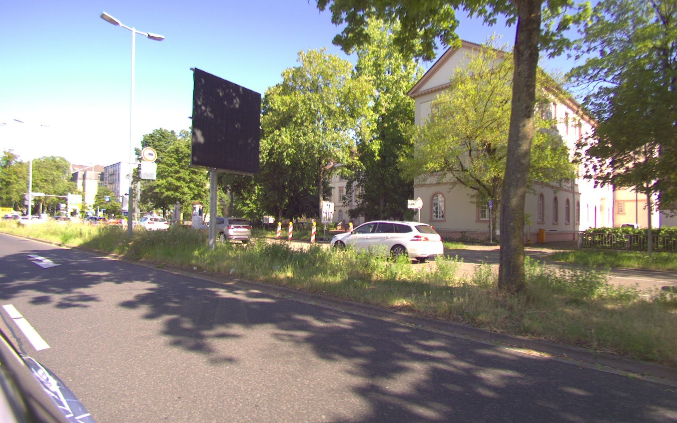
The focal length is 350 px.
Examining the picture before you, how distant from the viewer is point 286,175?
104 feet

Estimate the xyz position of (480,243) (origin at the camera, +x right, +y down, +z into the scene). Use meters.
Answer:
(9.75, 2.15, 23.38)

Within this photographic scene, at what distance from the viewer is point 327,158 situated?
30498 millimetres

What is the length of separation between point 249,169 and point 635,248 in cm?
1925

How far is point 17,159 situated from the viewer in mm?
44993

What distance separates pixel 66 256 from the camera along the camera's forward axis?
13.1 metres

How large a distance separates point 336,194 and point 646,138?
62875mm

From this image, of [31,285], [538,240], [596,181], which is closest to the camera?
[31,285]

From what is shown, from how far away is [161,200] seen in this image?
56746 millimetres

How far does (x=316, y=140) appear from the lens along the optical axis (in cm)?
2547

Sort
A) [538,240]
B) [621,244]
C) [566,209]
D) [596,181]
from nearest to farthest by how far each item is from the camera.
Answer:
[621,244], [538,240], [566,209], [596,181]

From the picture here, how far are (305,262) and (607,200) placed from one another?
154 feet

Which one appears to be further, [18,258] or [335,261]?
[18,258]

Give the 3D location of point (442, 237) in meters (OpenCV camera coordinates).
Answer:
(3.74, 0.88, 12.01)

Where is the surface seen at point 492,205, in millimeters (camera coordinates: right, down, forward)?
(10212, -293, 22605)

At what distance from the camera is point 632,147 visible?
40.6ft

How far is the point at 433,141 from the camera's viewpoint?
22.3 meters

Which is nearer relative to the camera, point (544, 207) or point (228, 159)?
point (228, 159)

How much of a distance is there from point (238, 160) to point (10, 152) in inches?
1970

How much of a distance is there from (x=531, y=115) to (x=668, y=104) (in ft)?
36.9

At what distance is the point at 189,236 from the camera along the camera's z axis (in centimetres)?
1248

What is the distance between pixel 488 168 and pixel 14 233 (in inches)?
1435

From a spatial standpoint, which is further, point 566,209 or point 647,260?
point 566,209
